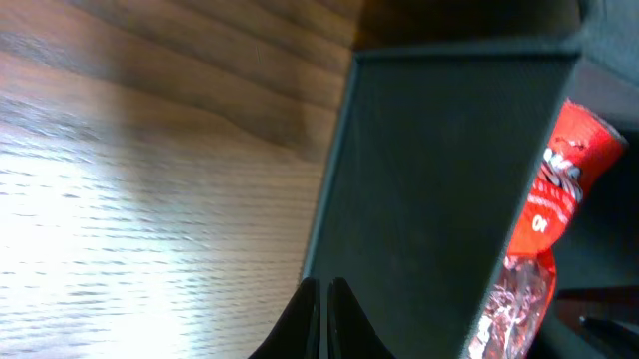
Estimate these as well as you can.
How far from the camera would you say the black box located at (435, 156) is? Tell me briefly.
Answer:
Around 87 mm.
